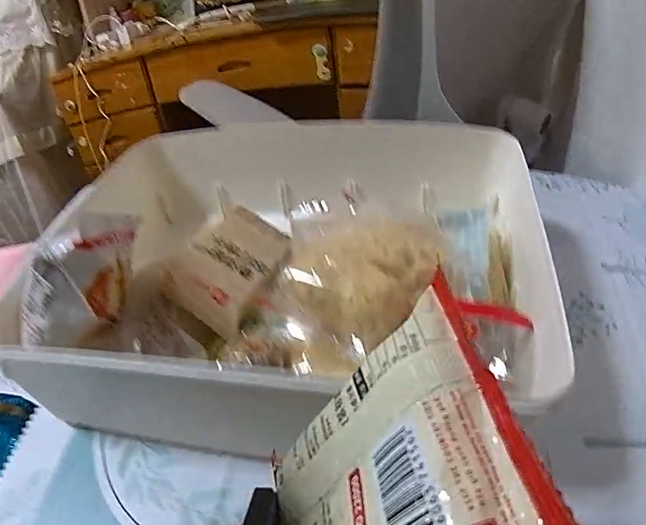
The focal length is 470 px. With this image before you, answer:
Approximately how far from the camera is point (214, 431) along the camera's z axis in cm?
21.9

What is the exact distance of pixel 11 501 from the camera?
0.742ft

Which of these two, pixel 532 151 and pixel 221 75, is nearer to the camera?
pixel 532 151

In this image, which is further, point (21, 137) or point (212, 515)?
point (21, 137)

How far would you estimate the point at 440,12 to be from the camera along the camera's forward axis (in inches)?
15.52

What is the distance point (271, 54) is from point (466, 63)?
0.693m

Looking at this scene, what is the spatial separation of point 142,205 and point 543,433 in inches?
14.34

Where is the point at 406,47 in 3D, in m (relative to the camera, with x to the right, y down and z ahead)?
(0.079, -0.218, 0.424)

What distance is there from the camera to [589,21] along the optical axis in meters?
0.369

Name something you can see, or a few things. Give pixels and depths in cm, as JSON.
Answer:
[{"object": "grey chair", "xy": [483, 7], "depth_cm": 43.9}, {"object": "white plastic bin", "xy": [255, 399], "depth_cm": 18.6}]

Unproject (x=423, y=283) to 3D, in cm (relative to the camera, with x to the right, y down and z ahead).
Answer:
(5.2, 1.0, 23.8)

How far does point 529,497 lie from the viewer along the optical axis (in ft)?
0.178

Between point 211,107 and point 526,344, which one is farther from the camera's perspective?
point 211,107

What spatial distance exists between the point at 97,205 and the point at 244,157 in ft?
0.419

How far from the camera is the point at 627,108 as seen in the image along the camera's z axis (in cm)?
38.6

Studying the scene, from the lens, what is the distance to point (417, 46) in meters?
0.422

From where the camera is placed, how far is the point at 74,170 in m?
1.405

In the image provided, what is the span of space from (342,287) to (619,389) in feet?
0.626
